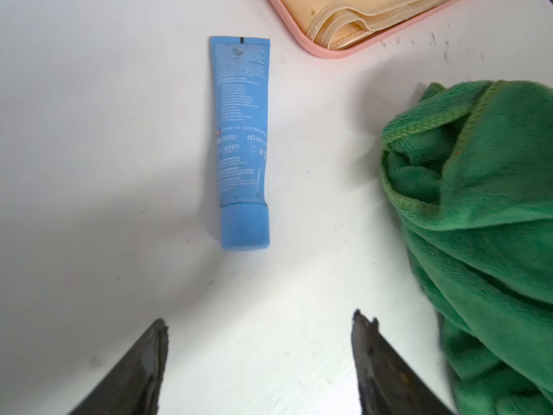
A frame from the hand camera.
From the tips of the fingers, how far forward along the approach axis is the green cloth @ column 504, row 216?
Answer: 3.4 cm.
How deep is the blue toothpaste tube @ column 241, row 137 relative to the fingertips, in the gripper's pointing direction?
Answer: 8.9 cm.
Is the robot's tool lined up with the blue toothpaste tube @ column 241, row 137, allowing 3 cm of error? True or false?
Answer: False.
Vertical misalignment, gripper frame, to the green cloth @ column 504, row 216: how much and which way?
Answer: Up 2.4 cm.
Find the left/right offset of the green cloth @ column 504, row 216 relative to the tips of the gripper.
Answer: Right 11.2 cm.
